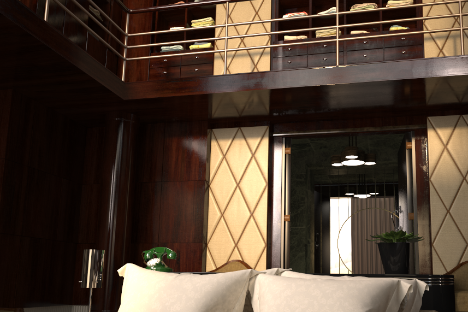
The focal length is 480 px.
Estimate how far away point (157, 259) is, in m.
2.460
